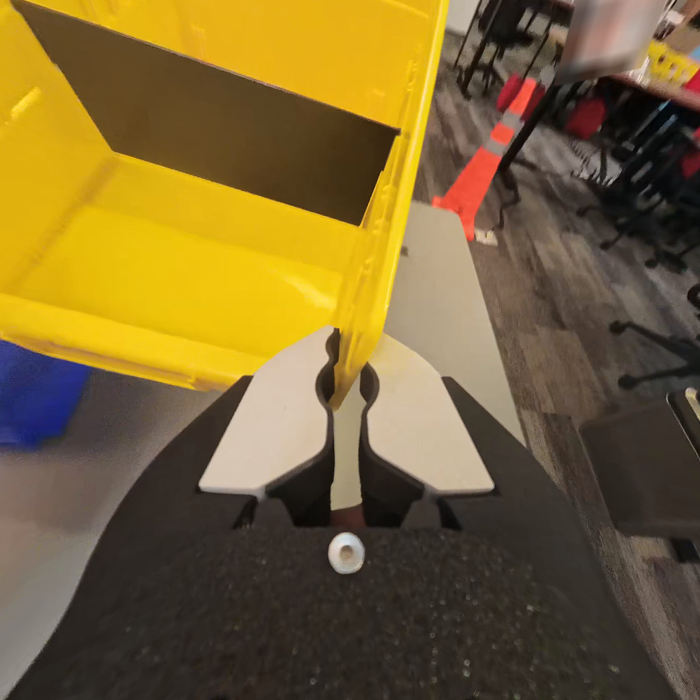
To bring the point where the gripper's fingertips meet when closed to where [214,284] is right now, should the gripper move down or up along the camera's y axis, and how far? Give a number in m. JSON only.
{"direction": "up", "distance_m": 0.033}

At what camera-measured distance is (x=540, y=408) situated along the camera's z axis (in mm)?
1262

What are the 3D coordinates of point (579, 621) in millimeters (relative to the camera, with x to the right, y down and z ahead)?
(33, 40, 43)

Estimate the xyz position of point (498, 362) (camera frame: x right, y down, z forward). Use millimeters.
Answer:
(220, 18, 434)

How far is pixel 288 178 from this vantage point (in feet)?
0.658

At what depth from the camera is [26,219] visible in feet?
0.551

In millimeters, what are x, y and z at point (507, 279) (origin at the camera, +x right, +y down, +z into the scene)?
(911, -407, 1696)

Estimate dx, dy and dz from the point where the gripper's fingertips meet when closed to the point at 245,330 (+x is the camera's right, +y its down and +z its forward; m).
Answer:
(-0.066, -0.003, 0.045)

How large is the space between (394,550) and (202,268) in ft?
0.662

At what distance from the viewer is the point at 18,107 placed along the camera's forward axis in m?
0.153

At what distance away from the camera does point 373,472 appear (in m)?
0.071

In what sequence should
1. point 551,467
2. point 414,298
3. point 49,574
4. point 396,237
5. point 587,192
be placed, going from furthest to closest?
point 587,192
point 551,467
point 414,298
point 49,574
point 396,237

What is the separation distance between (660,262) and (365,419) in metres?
3.290

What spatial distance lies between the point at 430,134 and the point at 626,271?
6.129 ft

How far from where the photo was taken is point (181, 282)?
191 mm

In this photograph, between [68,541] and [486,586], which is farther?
[68,541]

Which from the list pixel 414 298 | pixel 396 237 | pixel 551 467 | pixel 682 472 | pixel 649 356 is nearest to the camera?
pixel 396 237

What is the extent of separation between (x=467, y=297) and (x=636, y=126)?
5099 millimetres

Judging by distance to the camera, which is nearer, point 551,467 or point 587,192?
point 551,467

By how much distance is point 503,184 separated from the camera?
2.360 meters

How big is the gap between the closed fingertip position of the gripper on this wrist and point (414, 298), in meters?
0.344

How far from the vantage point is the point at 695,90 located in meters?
1.929

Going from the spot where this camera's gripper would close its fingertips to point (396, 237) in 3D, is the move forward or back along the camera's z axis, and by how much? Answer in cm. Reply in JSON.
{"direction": "back", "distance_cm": 4.0}

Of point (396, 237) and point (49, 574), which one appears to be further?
point (49, 574)

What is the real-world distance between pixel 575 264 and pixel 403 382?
8.100 feet

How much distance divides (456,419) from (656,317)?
2.626 meters

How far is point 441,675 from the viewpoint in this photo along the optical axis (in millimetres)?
38
